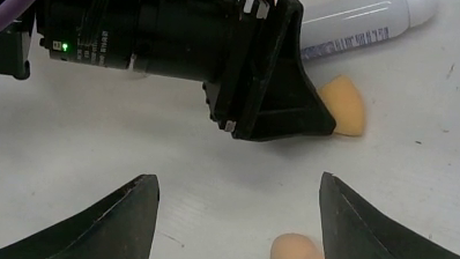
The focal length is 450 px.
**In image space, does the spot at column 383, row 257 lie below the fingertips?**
yes

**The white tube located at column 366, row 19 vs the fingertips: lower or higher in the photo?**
higher

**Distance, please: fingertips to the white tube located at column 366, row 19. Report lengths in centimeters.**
26.9 centimetres

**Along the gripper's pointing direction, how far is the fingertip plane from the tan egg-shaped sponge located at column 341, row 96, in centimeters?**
16.2 centimetres

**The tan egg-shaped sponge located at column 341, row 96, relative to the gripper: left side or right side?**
right

